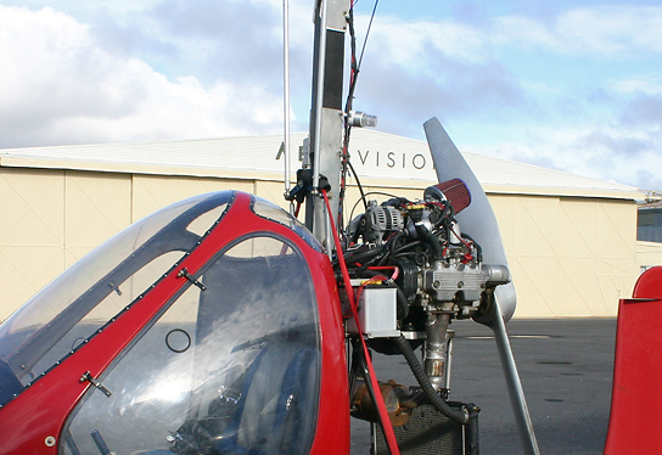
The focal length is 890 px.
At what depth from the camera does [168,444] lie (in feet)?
9.96

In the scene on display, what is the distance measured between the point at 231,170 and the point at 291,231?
31.1m

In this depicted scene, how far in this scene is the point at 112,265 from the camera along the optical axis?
11.6 feet

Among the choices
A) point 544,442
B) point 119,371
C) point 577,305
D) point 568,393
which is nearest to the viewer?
point 119,371

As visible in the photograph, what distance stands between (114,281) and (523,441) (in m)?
2.01

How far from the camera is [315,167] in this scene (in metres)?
4.27

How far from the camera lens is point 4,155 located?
31.6 meters

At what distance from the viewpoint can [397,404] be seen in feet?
13.2

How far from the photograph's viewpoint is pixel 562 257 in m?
40.5

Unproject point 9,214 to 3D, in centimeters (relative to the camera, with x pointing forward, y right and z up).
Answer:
(3203, -1156, 44)

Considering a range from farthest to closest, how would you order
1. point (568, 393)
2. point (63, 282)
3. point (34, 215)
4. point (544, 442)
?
point (34, 215), point (568, 393), point (544, 442), point (63, 282)

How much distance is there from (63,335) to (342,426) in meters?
1.09

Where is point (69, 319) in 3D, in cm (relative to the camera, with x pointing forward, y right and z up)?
(331, -98, -35)

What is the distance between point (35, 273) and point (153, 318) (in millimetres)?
31071

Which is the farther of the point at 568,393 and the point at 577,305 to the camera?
the point at 577,305

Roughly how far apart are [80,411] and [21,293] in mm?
31427

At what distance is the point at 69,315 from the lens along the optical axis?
131 inches

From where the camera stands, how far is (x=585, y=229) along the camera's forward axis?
134ft

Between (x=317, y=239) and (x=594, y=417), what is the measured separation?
8.65 metres

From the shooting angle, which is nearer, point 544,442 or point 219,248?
point 219,248

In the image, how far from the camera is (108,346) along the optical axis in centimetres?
306

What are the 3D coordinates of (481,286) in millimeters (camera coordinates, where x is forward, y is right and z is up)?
(4039, 683, -270)
